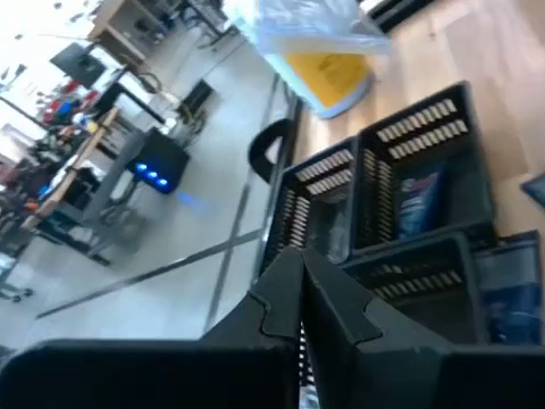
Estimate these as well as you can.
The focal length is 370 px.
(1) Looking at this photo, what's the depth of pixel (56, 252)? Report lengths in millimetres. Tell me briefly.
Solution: The camera sees pixel (56, 252) at a depth of 5142 millimetres.
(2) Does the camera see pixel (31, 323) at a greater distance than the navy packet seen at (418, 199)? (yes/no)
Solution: yes
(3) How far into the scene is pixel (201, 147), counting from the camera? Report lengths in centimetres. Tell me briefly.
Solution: In camera coordinates, pixel (201, 147) has a depth of 393.4 centimetres.
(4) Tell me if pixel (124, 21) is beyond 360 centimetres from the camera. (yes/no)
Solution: yes
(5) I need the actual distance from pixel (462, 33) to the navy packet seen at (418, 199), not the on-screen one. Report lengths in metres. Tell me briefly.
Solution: The real-world distance between pixel (462, 33) and the navy packet seen at (418, 199) is approximately 0.262 metres.
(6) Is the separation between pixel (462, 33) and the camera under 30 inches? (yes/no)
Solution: yes
